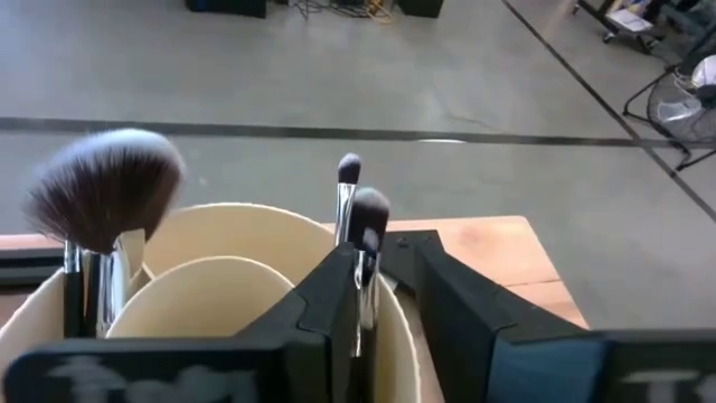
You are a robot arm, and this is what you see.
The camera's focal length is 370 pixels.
depth of the standing brush at (367,228)
Round it. Reply in plain English.
Maybe 15 centimeters.

